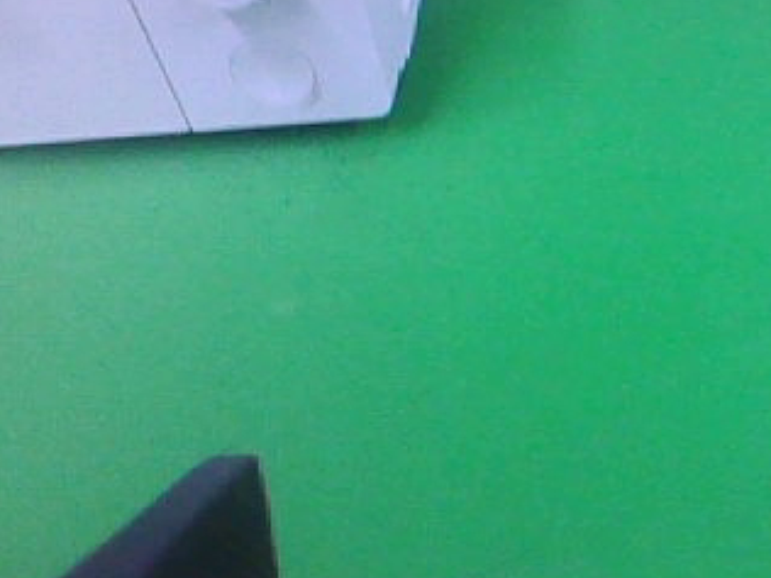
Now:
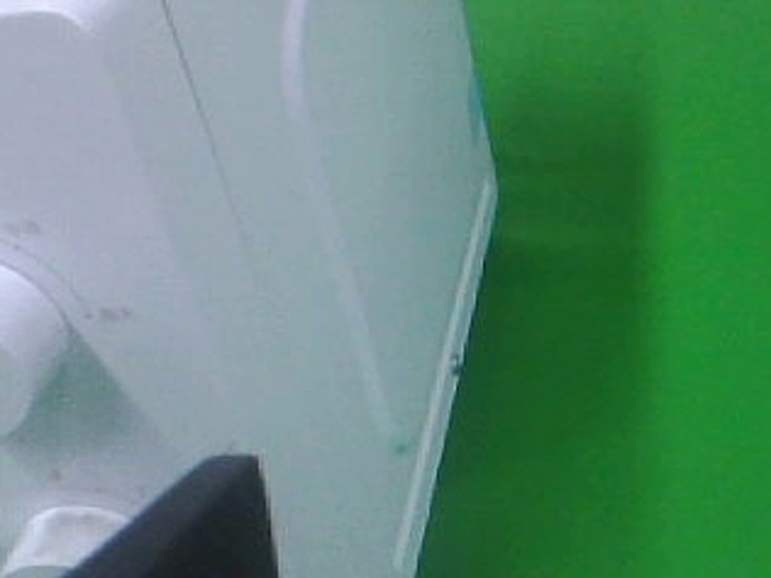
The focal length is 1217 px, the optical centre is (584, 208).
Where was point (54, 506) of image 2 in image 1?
out of view
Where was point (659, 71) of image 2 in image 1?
out of view
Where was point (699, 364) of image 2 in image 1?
out of view
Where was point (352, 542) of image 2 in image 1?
out of view
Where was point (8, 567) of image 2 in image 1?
out of view
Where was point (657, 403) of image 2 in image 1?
out of view
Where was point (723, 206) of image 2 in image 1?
out of view
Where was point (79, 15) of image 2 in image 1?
out of view
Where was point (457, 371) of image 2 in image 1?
out of view
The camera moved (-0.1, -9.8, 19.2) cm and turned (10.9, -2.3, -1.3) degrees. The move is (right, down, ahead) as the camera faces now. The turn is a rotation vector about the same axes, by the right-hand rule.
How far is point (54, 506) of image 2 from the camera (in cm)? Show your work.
In image 1: out of view, so can't triangulate
Depth by eye ≈ 28.9 cm
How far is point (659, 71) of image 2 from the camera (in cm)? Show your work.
In image 1: out of view, so can't triangulate
Depth by eye ≈ 69.7 cm
